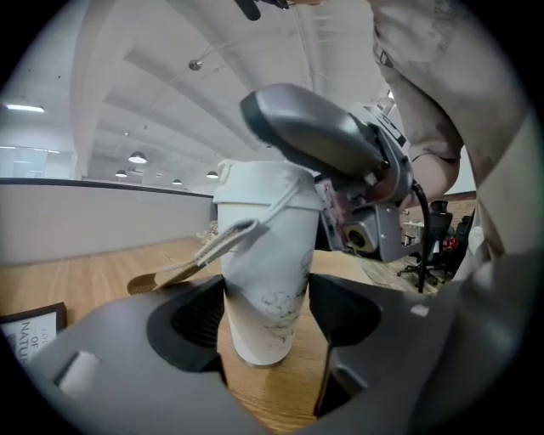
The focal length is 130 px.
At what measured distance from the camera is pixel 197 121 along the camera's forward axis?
3362 mm

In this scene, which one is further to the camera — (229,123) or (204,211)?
(229,123)

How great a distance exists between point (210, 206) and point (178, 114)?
14.424 feet

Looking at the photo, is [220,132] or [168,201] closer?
[168,201]

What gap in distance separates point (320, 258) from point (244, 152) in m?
6.578

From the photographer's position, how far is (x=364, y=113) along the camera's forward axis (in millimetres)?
2355

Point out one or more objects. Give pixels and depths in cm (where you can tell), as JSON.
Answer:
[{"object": "white bottle", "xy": [268, 280], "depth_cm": 6.6}, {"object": "tan strap", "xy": [184, 268]}]

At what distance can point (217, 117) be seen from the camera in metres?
3.221

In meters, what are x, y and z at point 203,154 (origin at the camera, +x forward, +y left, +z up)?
(5.572, 3.215, 3.004)

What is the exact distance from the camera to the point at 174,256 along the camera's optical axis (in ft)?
1.253

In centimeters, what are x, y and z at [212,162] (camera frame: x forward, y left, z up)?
(657.6, 314.3, 294.8)

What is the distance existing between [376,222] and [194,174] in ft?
26.908

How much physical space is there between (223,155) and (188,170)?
2520 millimetres

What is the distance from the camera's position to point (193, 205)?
69.3 centimetres

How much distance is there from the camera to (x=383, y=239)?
8.0cm

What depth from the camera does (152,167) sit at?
480.2 cm

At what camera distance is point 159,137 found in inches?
140.06
